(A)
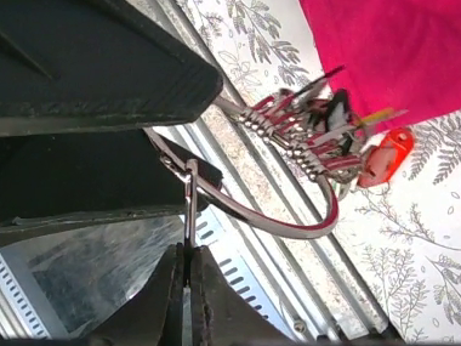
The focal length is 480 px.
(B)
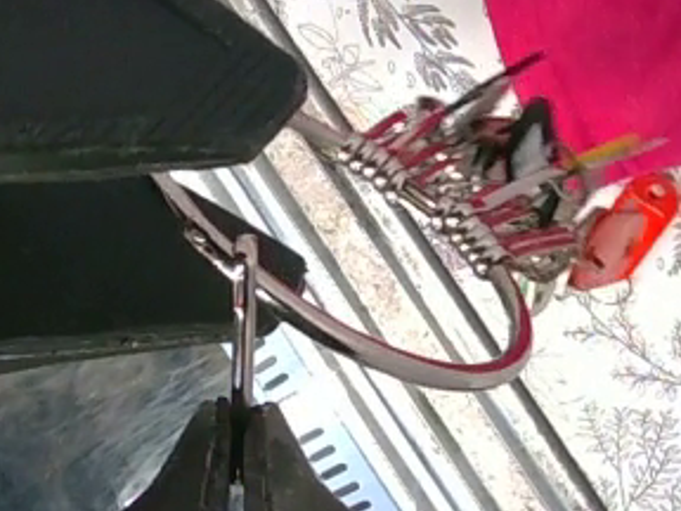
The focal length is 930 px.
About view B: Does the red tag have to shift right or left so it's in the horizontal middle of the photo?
left

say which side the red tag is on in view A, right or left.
right

